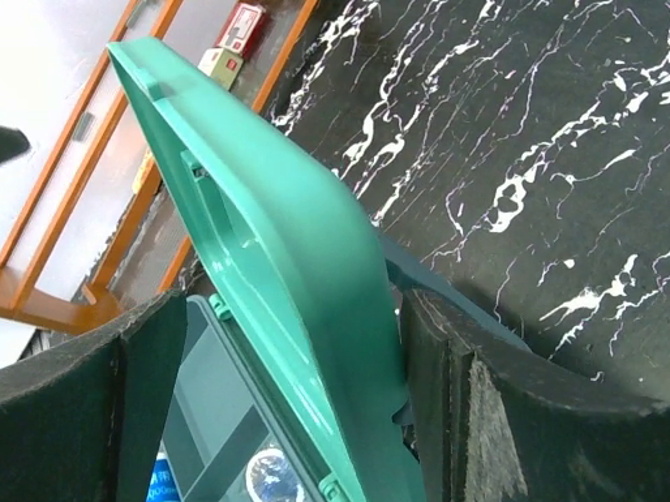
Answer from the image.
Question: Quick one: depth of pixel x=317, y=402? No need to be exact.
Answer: 0.24 m.

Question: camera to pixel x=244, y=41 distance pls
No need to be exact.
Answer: 0.66 m.

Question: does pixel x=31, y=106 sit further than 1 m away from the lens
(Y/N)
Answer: N.

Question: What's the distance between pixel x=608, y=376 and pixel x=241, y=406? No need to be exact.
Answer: 0.21 m.

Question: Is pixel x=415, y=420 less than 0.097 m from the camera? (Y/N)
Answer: N.

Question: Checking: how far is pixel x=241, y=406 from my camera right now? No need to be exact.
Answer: 0.31 m.

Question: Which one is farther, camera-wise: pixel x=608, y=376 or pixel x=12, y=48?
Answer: Pixel x=12, y=48.

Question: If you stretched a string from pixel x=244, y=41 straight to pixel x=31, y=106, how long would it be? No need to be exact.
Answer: 0.31 m.

